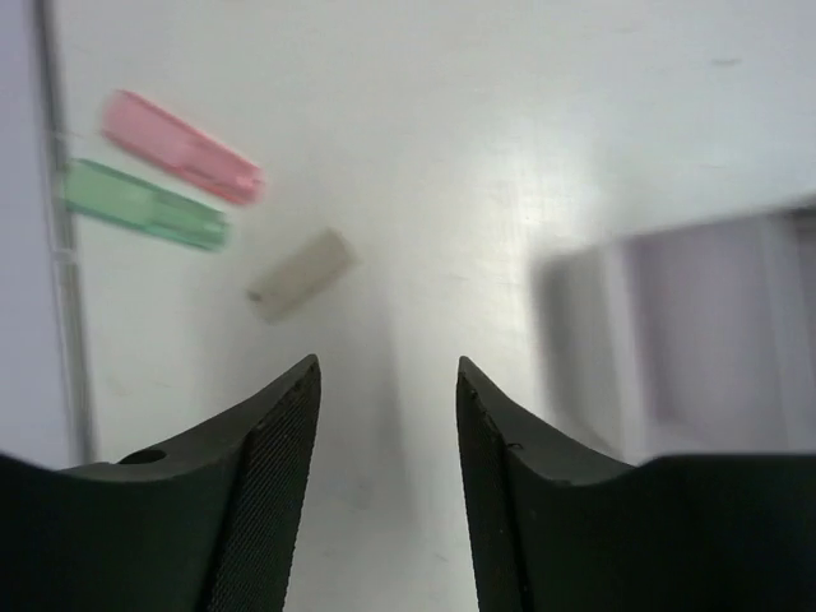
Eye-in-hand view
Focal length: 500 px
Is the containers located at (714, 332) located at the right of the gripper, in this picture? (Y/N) Y
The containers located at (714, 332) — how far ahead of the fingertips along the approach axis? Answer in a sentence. The approach-axis offset between the TCP and the containers located at (714, 332) is 2.6 inches.
